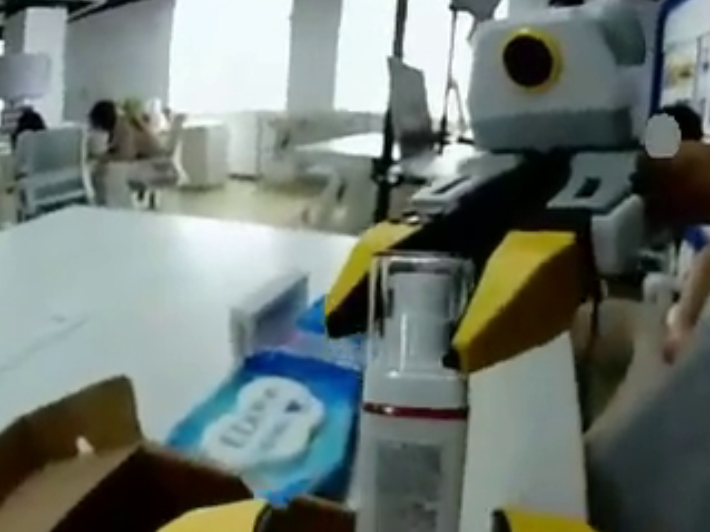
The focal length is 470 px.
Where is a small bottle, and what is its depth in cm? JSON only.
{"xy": [412, 390], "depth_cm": 10.7}
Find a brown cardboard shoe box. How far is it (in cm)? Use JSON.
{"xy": [41, 524], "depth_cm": 16.0}
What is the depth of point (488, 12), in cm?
108.6
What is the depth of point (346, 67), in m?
4.29
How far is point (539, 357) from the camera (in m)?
0.51
